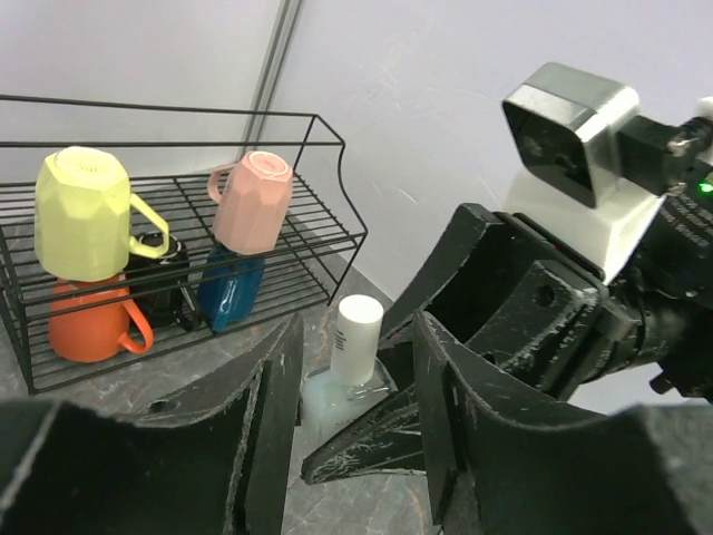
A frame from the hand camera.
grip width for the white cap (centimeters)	1.5
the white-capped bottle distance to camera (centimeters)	16.2
